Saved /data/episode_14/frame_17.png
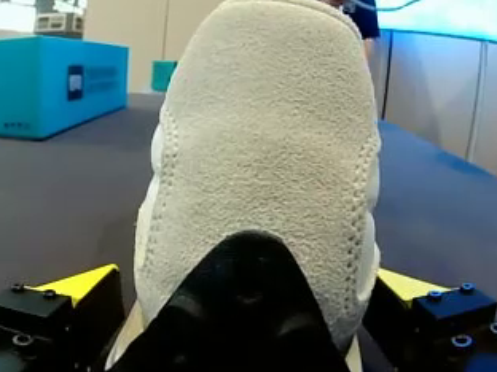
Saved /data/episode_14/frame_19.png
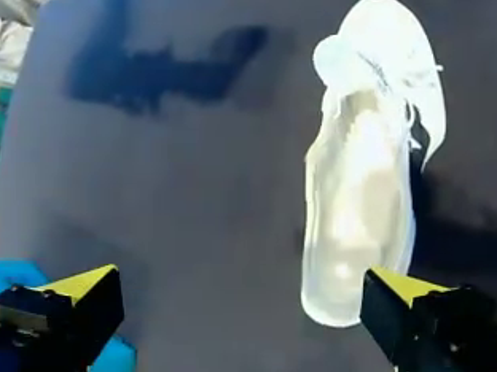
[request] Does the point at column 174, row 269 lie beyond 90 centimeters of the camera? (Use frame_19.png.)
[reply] Nope.
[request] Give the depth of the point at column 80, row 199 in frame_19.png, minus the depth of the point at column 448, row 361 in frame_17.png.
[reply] 47 centimeters.
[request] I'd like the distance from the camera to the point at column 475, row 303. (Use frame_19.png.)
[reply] 7 centimeters.
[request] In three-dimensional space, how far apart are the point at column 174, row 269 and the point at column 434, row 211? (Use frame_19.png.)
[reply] 31 centimeters.
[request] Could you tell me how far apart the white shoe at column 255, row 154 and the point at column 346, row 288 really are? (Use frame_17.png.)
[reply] 3 centimeters.
